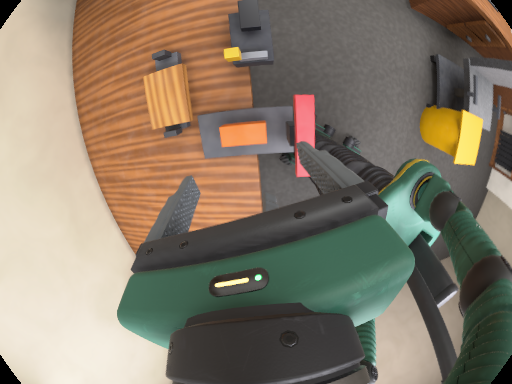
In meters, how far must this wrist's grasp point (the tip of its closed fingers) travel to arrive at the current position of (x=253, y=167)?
0.495

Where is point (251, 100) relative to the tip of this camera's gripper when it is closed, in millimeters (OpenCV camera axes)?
(-5, -280, 371)

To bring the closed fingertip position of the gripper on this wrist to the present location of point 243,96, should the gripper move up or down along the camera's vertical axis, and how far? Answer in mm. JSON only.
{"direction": "up", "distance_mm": 294}

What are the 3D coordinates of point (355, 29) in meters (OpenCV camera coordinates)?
(0.827, -1.351, 0.923)

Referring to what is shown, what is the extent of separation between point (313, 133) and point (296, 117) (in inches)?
2.29

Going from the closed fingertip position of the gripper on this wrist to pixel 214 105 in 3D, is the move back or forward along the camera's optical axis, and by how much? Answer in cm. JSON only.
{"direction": "forward", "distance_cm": 38.4}

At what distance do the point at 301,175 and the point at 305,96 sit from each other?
0.674ft

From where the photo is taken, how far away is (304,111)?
0.394 meters

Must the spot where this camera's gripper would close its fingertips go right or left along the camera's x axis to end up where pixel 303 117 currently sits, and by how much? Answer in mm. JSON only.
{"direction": "right", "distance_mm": 124}

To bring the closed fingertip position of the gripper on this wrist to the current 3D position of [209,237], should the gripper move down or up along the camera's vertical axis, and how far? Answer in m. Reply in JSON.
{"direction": "down", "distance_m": 0.043}

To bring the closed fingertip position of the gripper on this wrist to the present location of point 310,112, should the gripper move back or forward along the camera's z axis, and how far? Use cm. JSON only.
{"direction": "forward", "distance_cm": 21.0}

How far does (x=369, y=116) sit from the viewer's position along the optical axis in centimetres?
129.8

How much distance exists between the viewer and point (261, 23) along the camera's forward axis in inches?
14.53

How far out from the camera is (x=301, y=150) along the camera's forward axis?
161mm

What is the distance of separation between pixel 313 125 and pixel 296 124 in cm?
4.2

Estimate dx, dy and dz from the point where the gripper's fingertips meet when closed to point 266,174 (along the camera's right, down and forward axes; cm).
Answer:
(10.5, -13.4, 145.8)

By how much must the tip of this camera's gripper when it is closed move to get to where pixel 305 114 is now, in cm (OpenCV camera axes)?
(12.8, -16.1, 21.4)

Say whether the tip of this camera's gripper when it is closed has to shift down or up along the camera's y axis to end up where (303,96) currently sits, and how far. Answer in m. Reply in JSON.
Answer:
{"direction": "up", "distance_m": 0.199}

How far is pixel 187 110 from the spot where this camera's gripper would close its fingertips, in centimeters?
44.1

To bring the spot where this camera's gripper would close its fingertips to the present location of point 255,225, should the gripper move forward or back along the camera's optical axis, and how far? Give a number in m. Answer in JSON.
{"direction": "back", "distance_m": 0.113}
